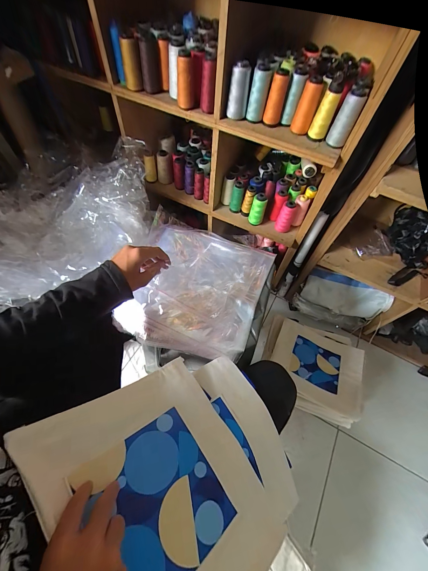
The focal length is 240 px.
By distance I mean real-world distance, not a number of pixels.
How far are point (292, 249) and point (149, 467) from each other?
778 millimetres

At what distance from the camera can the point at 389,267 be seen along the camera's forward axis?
80.9cm

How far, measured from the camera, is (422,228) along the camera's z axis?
31.19 inches

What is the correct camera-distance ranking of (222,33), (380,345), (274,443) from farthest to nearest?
(380,345) → (222,33) → (274,443)

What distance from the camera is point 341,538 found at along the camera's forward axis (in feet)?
2.34

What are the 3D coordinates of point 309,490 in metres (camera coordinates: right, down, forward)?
(0.322, 0.693, 0.808)

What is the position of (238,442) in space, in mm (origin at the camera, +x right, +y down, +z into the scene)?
(37, 238, 363)

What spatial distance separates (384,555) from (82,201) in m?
1.42

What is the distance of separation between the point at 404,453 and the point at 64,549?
1.13 metres

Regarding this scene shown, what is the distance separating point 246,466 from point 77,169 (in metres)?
1.03

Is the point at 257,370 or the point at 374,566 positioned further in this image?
the point at 374,566

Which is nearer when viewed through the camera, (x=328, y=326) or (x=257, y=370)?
(x=257, y=370)

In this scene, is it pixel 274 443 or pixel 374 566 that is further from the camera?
pixel 374 566

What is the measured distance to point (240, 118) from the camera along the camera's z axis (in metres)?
0.62

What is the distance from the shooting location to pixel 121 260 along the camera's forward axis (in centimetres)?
38.9

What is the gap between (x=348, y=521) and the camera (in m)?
0.74

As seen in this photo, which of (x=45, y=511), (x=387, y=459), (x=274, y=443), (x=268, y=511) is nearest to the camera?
(x=45, y=511)

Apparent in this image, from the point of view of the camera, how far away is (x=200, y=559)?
0.881 feet

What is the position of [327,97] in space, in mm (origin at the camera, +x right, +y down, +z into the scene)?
(251, -417, 529)

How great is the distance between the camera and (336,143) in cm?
58.8

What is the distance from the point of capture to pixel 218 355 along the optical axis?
0.48 meters

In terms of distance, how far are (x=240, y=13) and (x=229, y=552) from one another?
2.835 ft

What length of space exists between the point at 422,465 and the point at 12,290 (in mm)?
1412
